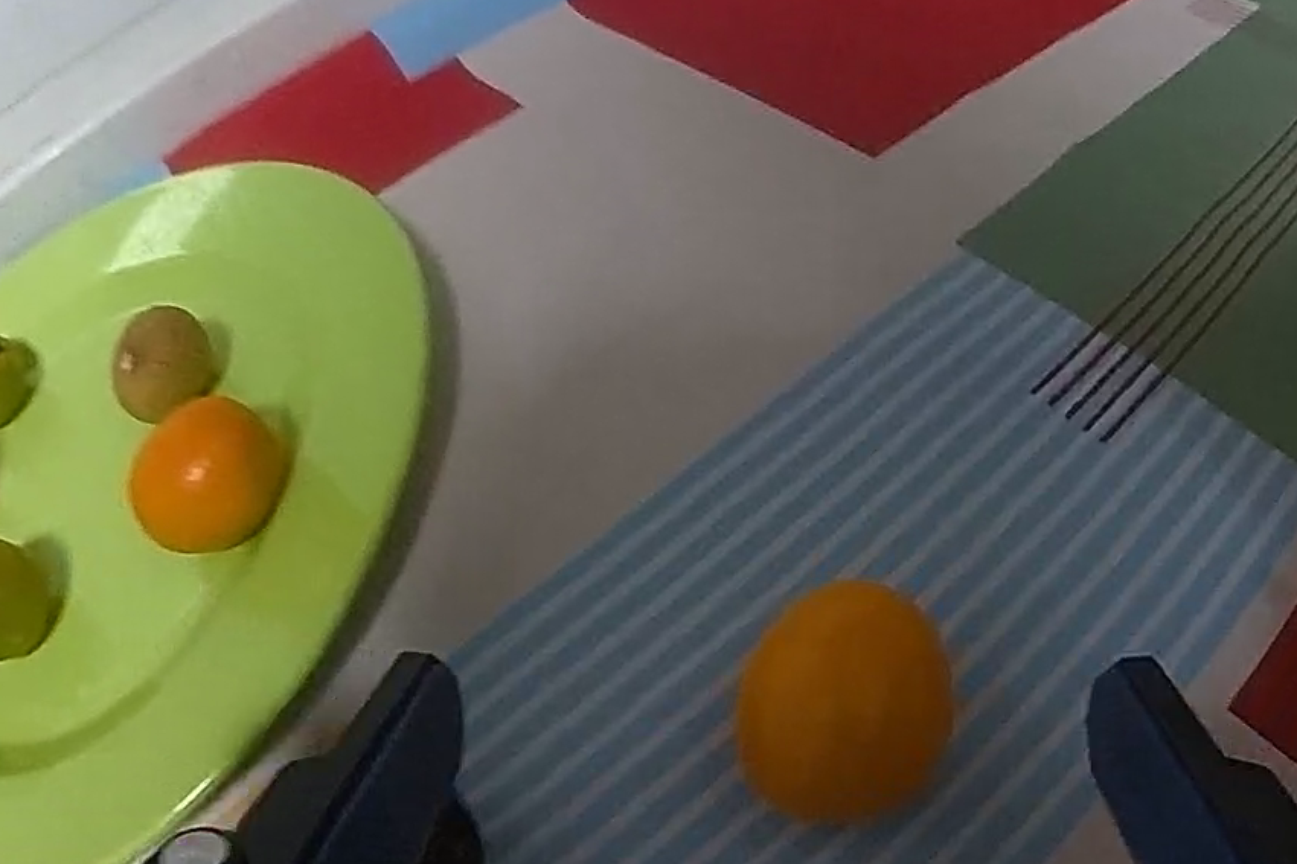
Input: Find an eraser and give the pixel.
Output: I can't see the eraser here.
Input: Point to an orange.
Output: column 843, row 703
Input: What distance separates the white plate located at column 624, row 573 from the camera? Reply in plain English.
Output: I can't spot any white plate.
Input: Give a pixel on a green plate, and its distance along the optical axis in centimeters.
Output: column 284, row 299, 21.1cm
